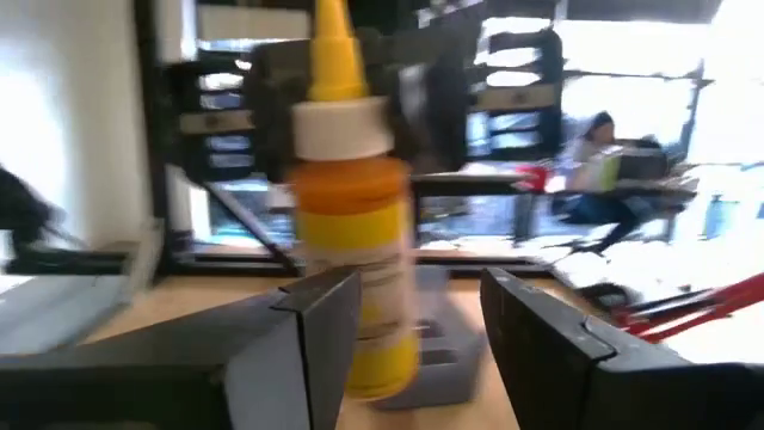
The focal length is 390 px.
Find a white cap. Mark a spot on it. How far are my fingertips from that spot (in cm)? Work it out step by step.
Where the fingertips would meet: at (426, 281), depth ~ 10.9 cm
White cap: at (340, 127), depth ~ 10.1 cm
Forward = object depth - fingertip depth = 10.1 - 10.9 = -0.8 cm
Right of the fingertips ~ -2.3 cm
Down from the fingertips ~ -4.2 cm
Straight-line distance = sqrt(forward**2 + right**2 + down**2) = sqrt((-0.8)**2 + (-2.3)**2 + (-4.2)**2) = 4.9 cm
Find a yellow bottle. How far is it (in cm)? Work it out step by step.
Location: (349, 180)
Edges: (297, 203), (407, 195)
Span in pixels = sqrt((407 - 297)**2 + (203 - 195)**2) = 110 px
Actual span ~ 3.2 cm
Depth = focal length * actual span / span in pixels = 390 * 3.2 / 110 = 11.3 cm
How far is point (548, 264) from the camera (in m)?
0.771
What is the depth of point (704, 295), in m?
0.354
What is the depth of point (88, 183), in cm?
306.4
